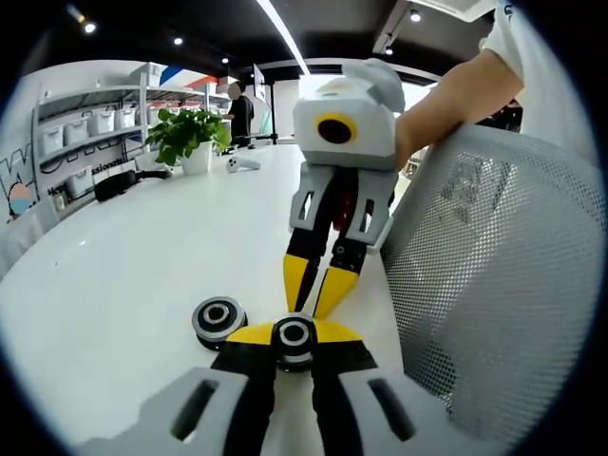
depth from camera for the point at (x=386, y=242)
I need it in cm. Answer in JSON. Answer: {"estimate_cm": 25.4}
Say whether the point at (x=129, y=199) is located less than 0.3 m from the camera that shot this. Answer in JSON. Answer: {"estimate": false}
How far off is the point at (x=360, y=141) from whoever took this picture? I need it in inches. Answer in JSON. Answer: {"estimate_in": 4.7}
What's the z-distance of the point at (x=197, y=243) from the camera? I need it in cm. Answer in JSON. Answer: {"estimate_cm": 25.5}
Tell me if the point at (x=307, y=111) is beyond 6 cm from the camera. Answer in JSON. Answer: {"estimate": true}
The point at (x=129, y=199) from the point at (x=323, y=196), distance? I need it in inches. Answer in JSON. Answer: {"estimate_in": 27.6}
